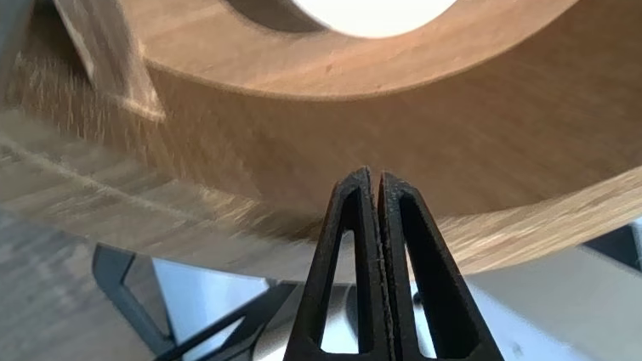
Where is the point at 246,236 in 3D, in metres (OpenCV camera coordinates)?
(-0.017, 0.013, 0.126)

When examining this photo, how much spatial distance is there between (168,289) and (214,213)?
0.443 meters

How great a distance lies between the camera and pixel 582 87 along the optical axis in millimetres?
193

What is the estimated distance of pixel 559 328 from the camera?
18.6 cm

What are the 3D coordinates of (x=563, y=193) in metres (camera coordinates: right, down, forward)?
(0.070, 0.004, 0.157)

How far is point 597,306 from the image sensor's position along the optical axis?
189mm

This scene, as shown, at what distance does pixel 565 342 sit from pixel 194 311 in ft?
1.370

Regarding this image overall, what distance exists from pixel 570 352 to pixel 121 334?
738 mm

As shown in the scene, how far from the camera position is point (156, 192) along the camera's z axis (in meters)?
0.116

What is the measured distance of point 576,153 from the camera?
170 millimetres

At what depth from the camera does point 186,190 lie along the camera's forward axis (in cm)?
11.8

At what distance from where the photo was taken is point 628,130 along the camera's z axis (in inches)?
6.83

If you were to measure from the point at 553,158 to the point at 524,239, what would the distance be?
1.20 inches

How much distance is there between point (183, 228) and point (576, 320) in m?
0.140

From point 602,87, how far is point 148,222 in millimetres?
158

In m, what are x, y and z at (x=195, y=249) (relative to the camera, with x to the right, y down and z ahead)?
(-0.029, 0.016, 0.125)

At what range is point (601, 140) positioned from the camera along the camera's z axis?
0.566 feet

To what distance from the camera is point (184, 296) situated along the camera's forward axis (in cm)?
53.3
